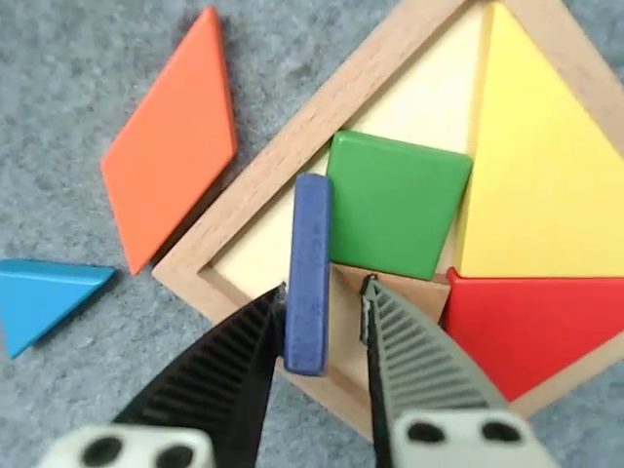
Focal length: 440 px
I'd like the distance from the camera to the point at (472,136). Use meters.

0.112 meters

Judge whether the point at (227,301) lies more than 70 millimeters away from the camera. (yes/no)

yes

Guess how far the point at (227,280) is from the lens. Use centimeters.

13.5 centimeters

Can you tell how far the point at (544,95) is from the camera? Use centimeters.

10.5 centimeters

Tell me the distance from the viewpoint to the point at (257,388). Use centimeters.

10.3 centimeters

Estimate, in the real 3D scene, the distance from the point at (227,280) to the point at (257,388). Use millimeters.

41 millimeters

